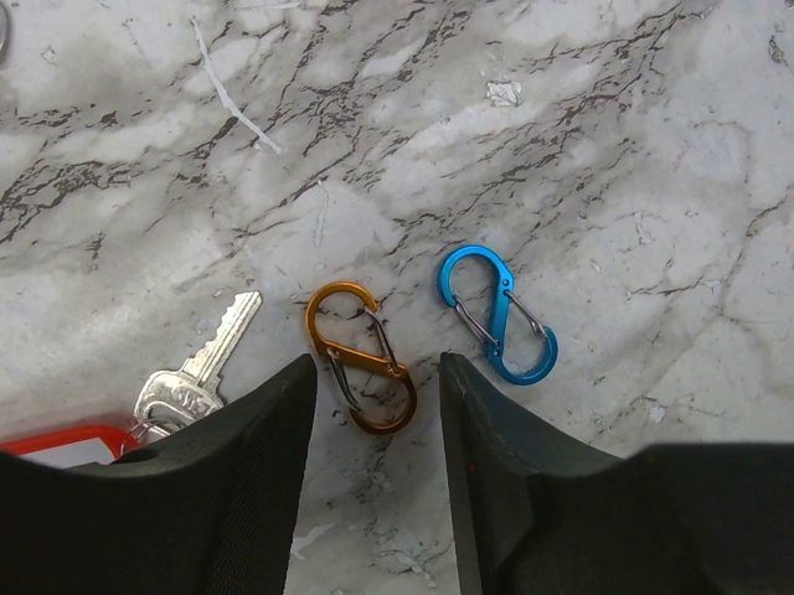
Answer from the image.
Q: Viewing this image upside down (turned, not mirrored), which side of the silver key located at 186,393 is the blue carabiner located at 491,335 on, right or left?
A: Left
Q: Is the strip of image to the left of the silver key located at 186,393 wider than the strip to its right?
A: No
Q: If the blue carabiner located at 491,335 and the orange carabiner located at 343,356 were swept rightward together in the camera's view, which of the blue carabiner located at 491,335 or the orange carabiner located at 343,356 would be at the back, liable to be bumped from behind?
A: The orange carabiner
